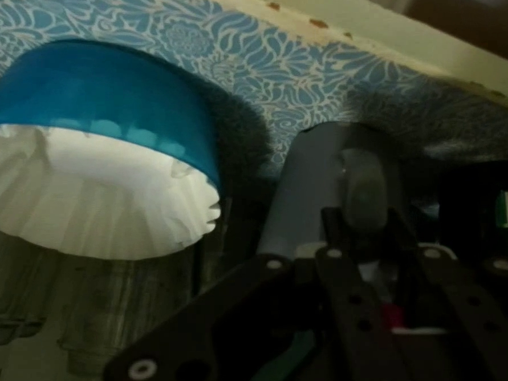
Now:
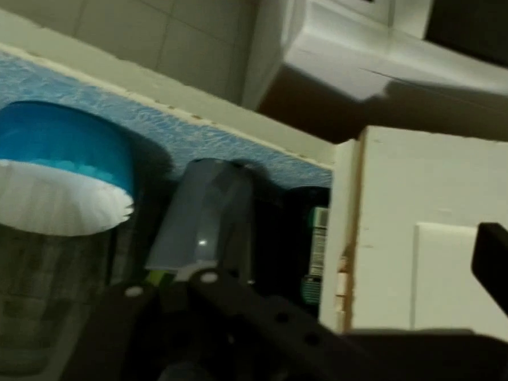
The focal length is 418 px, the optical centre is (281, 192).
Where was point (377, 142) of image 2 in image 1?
out of view
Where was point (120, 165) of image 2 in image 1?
[194, 134]
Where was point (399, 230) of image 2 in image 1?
out of view
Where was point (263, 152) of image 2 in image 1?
[425, 95]
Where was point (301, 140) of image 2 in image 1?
[492, 66]
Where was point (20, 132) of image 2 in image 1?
[35, 84]
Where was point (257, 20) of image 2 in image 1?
out of view
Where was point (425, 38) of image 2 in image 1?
out of view
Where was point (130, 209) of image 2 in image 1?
[216, 211]
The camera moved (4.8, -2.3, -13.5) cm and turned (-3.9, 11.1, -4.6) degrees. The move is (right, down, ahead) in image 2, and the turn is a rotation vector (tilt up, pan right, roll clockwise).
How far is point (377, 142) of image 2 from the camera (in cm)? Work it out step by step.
In image 1: out of view, so can't triangulate
Depth: about 31.5 cm
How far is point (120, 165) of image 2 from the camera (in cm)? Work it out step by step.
In image 1: (194, 134)
Lens distortion: small
Without the rotation = (194, 134) rotated by (3.9, -11.1, 4.6) degrees = (110, 89)
Parallax in y = 89 - 165 = -76 px
Pixels from centre = 89 - 192 = -103 px
Depth = (focal length * move down - pixels from centre * move ahead) / parallax = (418 * (-2.3) - (-103) * (-13.5)) / (-76) = (-961.4 - 1390.5) / (-76) = -2351.9 / (-76) = 30.9 cm
